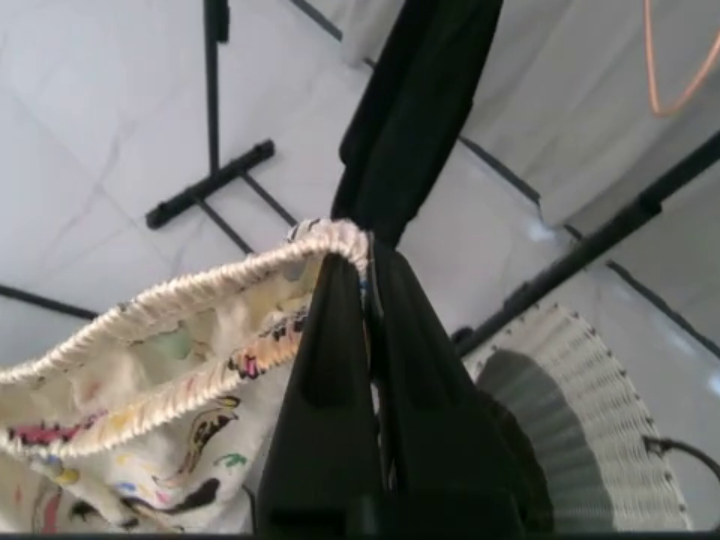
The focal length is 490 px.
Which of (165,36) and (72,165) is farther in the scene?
(165,36)

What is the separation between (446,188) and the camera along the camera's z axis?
1.45 m

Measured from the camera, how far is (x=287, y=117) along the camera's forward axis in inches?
55.77

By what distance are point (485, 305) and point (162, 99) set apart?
105.1 cm

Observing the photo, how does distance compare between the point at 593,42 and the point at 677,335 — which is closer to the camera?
the point at 593,42

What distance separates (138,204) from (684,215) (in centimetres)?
131.5

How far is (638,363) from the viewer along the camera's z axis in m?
1.34

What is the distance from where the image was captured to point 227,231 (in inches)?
47.40

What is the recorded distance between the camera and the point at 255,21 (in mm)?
1558

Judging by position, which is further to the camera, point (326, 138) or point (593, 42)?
point (326, 138)

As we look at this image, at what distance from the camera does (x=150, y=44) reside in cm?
141.0

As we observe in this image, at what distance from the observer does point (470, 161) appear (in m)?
1.50

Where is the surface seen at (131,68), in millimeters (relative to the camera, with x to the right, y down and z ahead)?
(-663, -585, 1357)

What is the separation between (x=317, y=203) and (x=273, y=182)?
131mm

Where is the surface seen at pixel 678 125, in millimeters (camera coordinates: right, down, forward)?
(684, -312, 1101)

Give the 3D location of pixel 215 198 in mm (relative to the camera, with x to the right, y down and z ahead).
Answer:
(-376, -185, 1238)

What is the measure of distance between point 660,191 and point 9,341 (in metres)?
1.16

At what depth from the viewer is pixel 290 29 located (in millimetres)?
1581

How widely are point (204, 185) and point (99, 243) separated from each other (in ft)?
0.94

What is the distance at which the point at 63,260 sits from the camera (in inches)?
42.19

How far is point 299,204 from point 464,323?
526 mm
